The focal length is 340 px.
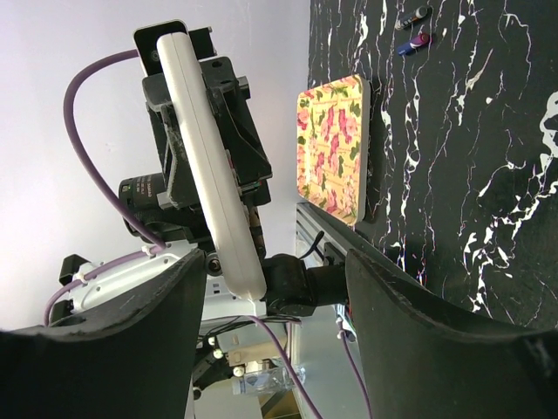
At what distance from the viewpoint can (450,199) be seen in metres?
0.327

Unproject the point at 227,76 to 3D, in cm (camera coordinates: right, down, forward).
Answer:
(-3.9, -9.5, 23.7)

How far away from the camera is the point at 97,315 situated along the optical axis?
7.8cm

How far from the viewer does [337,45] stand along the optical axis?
1.812ft

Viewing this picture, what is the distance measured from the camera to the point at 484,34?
0.276m

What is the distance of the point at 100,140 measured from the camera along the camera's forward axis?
685 mm

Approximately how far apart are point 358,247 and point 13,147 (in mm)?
680

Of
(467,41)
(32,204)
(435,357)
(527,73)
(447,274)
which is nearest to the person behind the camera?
(435,357)

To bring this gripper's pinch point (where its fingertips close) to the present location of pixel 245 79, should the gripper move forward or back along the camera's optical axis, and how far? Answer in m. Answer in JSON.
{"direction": "forward", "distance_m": 0.115}

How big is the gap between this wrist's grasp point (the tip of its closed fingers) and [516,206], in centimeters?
21.2

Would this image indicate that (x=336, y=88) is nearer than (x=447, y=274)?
No

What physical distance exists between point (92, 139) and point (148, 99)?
547mm

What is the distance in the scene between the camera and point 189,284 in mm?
114

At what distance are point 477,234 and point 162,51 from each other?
0.283 m

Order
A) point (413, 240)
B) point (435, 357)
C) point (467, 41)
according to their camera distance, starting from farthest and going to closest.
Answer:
point (413, 240)
point (467, 41)
point (435, 357)

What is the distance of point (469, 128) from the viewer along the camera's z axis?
299 mm

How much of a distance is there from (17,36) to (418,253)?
75.3 centimetres

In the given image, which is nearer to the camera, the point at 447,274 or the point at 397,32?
the point at 447,274

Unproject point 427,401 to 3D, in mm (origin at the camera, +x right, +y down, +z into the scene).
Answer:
(30, 39, 70)

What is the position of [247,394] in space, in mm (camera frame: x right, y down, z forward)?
(-92, 470, 882)

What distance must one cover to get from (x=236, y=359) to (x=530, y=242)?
3.080ft

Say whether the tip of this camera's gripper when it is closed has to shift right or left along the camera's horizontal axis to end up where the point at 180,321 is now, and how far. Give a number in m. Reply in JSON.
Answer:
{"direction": "left", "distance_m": 0.029}

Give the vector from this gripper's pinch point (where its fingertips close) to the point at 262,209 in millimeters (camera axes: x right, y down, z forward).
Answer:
(-45, -29, 664)

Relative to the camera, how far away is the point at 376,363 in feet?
0.332

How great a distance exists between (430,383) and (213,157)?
116 mm

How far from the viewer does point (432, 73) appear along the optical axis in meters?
0.341

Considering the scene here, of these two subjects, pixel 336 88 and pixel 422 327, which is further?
pixel 336 88
